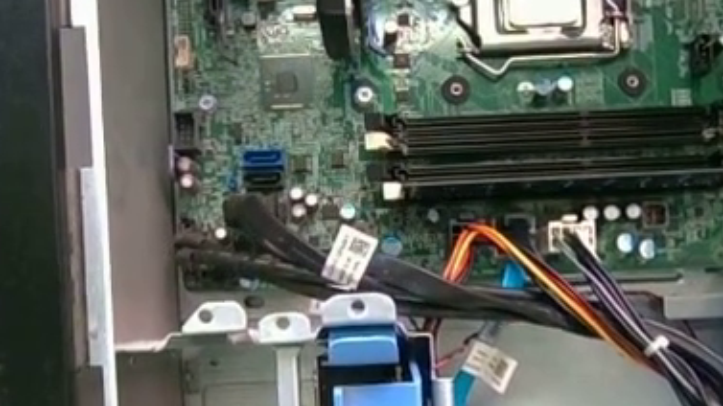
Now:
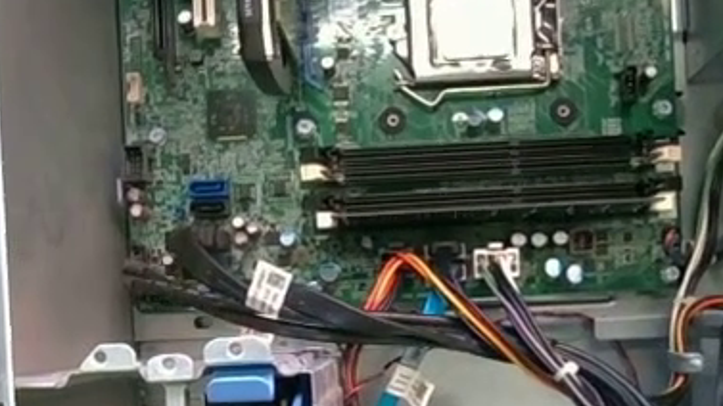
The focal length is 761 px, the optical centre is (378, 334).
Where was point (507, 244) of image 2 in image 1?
[580, 217]
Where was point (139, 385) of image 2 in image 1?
[187, 368]
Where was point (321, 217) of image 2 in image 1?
[387, 187]
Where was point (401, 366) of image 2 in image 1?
[479, 342]
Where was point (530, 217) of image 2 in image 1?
[602, 189]
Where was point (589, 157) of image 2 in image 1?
[659, 129]
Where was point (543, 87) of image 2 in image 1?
[612, 56]
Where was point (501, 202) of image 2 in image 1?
[574, 173]
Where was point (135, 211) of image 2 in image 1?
[186, 182]
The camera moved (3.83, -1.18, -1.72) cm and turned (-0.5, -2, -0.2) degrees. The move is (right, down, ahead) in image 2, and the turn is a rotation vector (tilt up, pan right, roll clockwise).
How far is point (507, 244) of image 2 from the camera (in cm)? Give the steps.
Same point in image 1: (580, 217)
Lens distortion: small
Without the rotation = (580, 217) rotated by (0.5, 2, 0.2) degrees = (609, 210)
Disparity in x = 609 - 507 = 102 px
Pixels from centre = 609 - 378 = 231 px
Depth = (focal length * move right - pixels from centre * move ahead) / disparity = (761 * 3.83 - 231 * (-1.72)) / 102 = (2914.63 - (-397.32)) / 102 = 3311.95 / 102 = 32.5 cm
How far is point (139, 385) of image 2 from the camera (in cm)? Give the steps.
Same point in image 1: (187, 368)
Lens distortion: small
Without the rotation = (187, 368) rotated by (0.5, 2, 0.2) degrees = (215, 360)
Disparity in x = 215 - 139 = 76 px
Pixels from centre = 215 - 378 = -163 px
Depth = (focal length * move right - pixels from centre * move ahead) / disparity = (761 * 3.83 - (-163) * (-1.72)) / 76 = (2914.63 - 280.36) / 76 = 2634.27 / 76 = 34.7 cm
